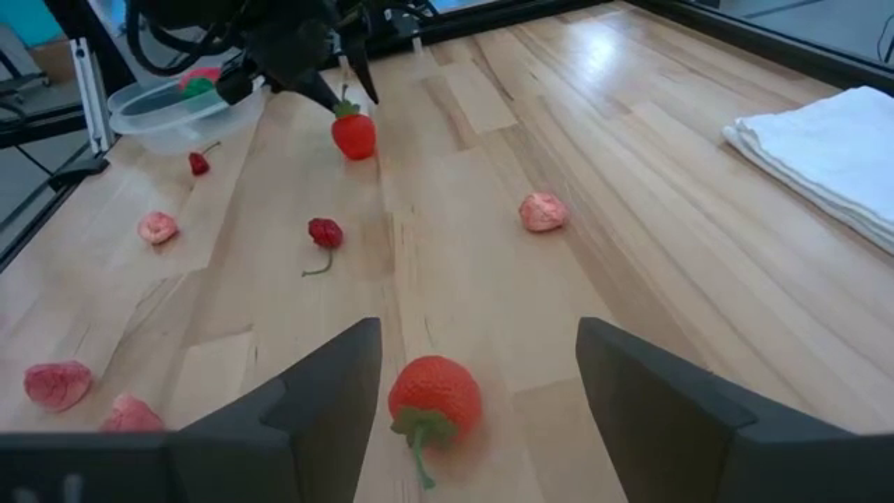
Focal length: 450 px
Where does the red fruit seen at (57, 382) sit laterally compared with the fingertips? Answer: Left by 9.0 in.
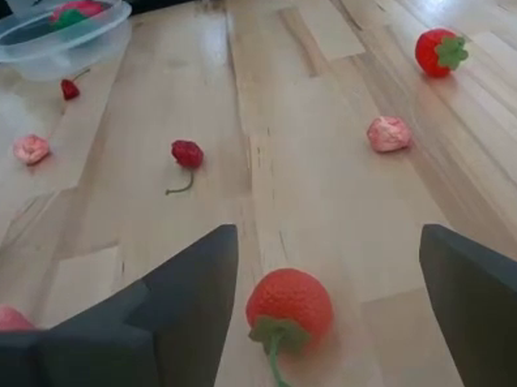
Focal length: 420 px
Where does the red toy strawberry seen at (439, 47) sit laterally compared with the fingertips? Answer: Right by 4.2 in.
